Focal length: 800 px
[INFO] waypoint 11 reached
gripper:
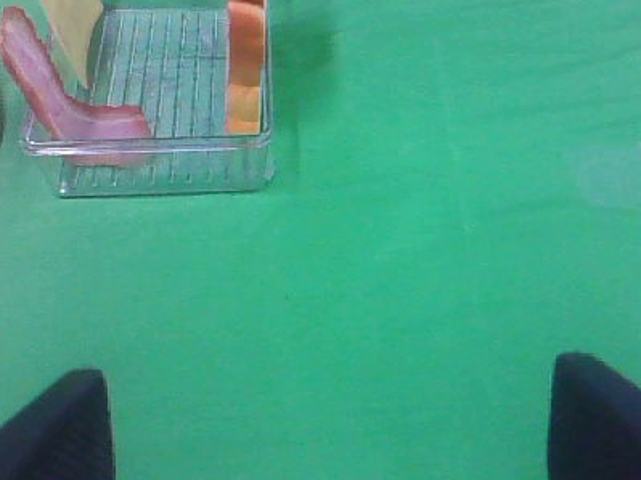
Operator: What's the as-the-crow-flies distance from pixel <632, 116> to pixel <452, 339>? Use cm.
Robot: roughly 20.7 centimetres
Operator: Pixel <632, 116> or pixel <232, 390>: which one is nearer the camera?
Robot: pixel <232, 390>
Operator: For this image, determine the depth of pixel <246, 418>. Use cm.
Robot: roughly 37.6 centimetres
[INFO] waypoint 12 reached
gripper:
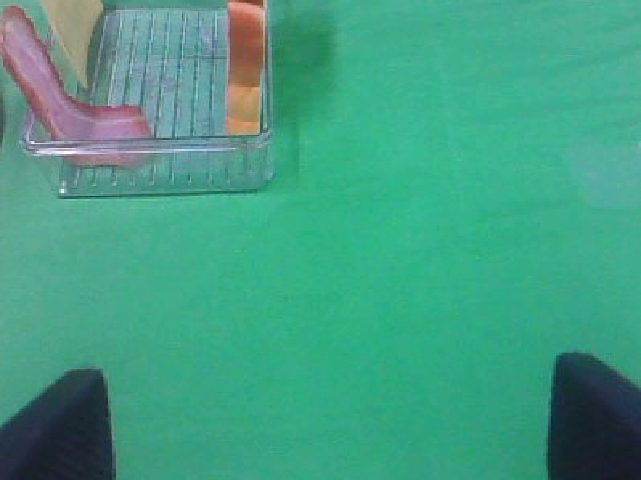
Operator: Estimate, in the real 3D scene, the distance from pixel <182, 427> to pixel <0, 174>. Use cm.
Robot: roughly 19.7 centimetres
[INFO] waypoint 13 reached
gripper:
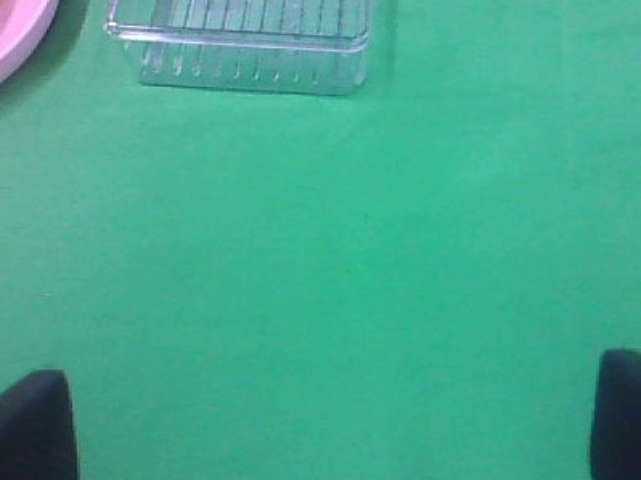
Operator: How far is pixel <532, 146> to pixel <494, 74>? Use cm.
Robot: roughly 5.0 centimetres
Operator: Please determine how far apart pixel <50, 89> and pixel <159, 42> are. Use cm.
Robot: roughly 7.1 centimetres
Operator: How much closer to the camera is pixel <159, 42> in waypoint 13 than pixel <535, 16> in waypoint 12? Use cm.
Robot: 15.8 centimetres
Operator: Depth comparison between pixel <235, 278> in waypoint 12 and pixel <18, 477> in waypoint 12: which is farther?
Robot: pixel <235, 278> in waypoint 12
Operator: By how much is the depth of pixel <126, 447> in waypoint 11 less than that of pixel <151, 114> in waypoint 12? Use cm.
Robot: 13.0 centimetres
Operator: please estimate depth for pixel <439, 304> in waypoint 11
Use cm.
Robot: roughly 41.6 centimetres
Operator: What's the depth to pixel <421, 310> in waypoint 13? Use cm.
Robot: roughly 36.9 centimetres
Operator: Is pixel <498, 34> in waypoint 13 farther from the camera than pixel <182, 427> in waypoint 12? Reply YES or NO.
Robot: YES
